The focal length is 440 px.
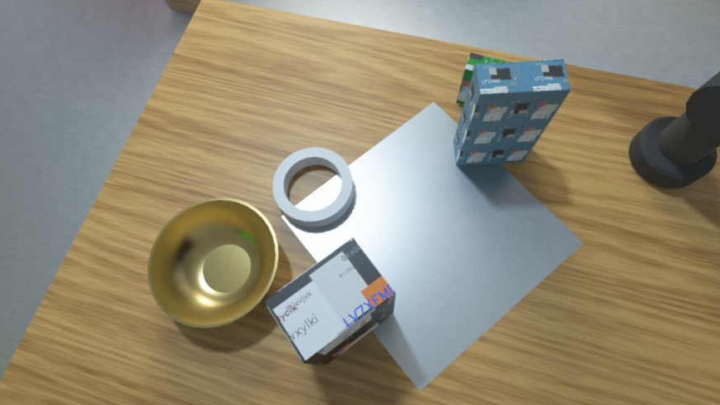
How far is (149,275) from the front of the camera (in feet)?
1.658

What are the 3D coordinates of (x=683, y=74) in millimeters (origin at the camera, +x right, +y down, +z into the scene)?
(1085, -431, 1480)

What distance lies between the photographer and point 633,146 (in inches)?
22.36

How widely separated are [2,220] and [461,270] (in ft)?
5.172

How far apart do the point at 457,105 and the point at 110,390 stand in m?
0.571

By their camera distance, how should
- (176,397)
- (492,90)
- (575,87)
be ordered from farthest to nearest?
(575,87), (176,397), (492,90)

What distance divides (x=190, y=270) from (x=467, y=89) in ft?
1.413

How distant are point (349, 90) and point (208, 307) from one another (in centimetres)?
35.4

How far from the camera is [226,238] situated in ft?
1.855

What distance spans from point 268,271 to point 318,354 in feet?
0.568

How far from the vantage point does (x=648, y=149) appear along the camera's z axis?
544 mm

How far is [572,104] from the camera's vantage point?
2.009 feet

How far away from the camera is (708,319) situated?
503mm

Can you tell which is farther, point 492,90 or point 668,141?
point 668,141

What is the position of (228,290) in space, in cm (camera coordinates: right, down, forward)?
(-16.3, 11.0, 54.2)

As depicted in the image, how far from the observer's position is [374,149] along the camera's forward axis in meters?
0.604

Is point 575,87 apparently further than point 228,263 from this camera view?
Yes

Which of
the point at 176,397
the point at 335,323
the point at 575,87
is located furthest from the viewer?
the point at 575,87

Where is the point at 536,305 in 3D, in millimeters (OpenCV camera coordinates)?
(208, 122, 519)

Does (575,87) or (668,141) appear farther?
(575,87)

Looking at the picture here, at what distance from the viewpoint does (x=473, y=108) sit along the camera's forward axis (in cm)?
46.7

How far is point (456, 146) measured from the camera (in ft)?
1.902

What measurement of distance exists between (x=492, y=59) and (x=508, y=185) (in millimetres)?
162
